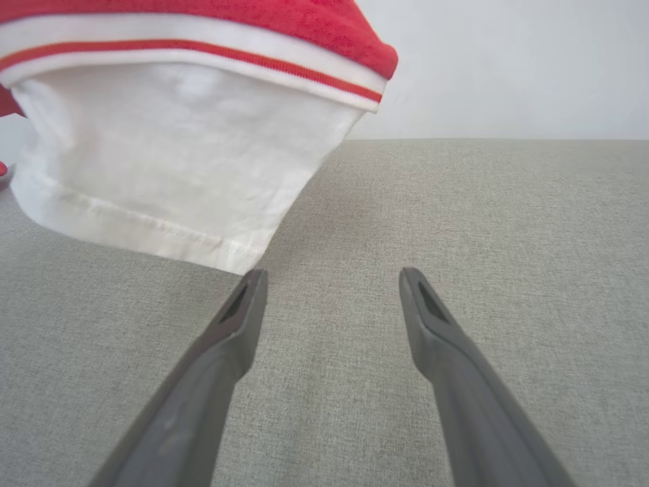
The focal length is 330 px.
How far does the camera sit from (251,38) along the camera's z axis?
0.404ft

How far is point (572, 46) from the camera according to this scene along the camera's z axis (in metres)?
0.41

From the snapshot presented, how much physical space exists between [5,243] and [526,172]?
1.621ft

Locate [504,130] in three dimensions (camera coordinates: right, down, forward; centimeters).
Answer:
(28.2, -17.8, 50.2)

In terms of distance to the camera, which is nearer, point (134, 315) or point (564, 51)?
point (134, 315)

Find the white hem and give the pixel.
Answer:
(167, 170)

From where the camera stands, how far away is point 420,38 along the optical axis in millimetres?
451

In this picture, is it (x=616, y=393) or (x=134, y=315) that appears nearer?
(x=616, y=393)

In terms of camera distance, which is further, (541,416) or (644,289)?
(644,289)

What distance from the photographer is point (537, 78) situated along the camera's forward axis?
446mm

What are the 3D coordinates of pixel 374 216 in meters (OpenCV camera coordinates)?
(0.040, -0.022, 0.267)

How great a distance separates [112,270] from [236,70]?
8.00 inches

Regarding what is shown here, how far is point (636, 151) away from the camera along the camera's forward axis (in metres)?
0.32

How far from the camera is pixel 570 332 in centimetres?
17.8

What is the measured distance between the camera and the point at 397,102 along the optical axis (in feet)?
1.69

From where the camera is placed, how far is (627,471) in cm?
13.3

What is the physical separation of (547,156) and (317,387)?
319 mm

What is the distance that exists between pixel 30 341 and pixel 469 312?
0.29 meters
